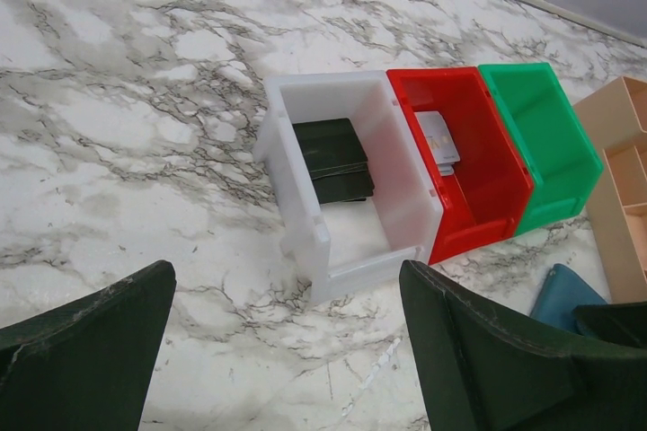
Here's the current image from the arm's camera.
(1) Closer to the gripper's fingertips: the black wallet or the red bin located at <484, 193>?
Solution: The black wallet
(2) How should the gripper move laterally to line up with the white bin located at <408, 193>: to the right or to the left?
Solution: Right
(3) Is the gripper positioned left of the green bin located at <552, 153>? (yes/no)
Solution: Yes
